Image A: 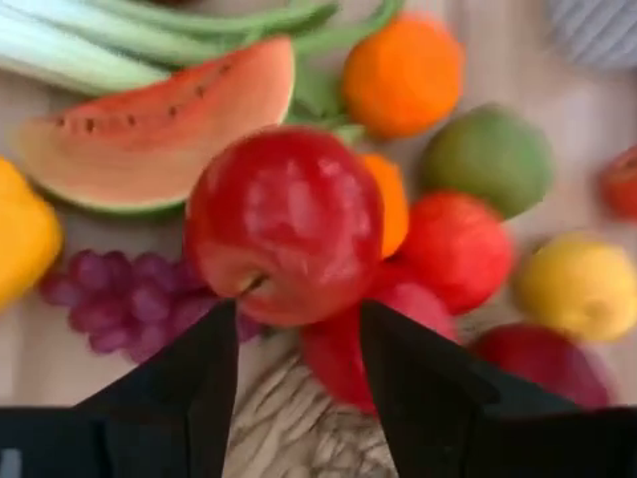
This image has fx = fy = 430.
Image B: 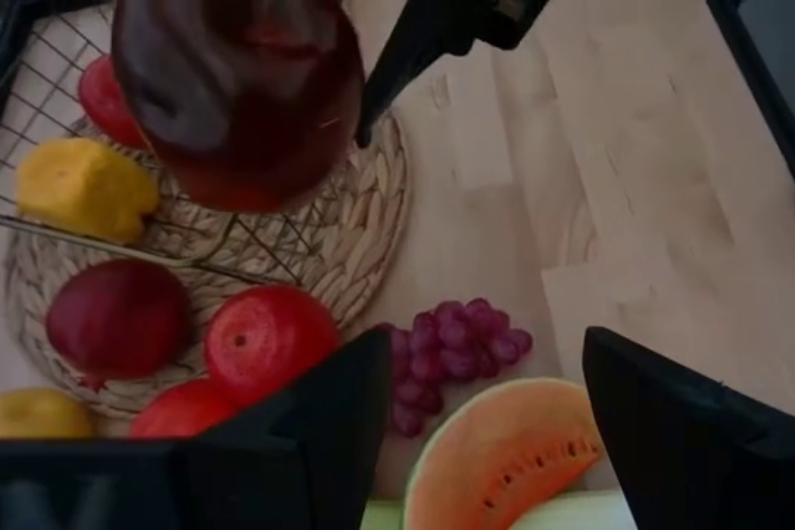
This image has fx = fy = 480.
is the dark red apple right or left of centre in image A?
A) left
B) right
B) right

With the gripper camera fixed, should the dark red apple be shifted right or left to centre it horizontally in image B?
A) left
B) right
B) right

